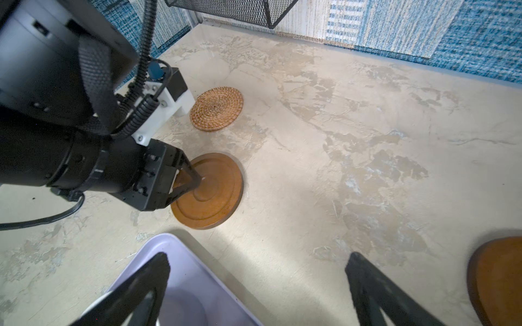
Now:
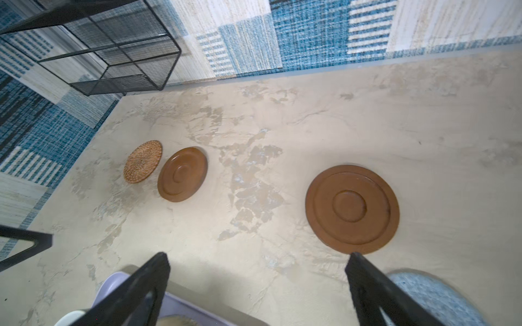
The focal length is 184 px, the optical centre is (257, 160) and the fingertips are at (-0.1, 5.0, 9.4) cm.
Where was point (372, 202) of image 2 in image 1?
out of view
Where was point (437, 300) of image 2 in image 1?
out of view
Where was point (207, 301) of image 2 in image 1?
out of view
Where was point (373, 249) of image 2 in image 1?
out of view
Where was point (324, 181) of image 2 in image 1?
[511, 251]
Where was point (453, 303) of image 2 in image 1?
out of view
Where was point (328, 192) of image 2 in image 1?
[519, 272]
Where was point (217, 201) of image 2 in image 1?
[315, 202]
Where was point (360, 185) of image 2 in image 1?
out of view
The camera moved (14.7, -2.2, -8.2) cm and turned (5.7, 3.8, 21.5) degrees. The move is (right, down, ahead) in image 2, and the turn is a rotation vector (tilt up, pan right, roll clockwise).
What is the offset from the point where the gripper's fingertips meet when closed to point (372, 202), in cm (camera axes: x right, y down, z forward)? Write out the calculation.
Match in image 1: out of view, so can't triangulate
Depth ~ 23.3 cm
Right of the camera ~ 14.6 cm
Down from the camera ~ 5.0 cm
Offset = (right, down, depth) - fingertips = (14.6, 5.0, 23.3) - (-0.1, 5.0, 9.4) = (14.7, 0.0, 13.9) cm
Would the fingertips close on that exact spot? no
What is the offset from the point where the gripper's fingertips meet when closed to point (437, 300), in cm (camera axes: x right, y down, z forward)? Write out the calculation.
Match in image 1: out of view, so can't triangulate
Depth ~ 18.0 cm
Right of the camera ~ 17.6 cm
Down from the camera ~ 12.8 cm
Offset = (right, down, depth) - fingertips = (17.6, 12.8, 18.0) - (-0.1, 5.0, 9.4) = (17.7, 7.8, 8.6) cm
Would the fingertips close on that exact spot? no
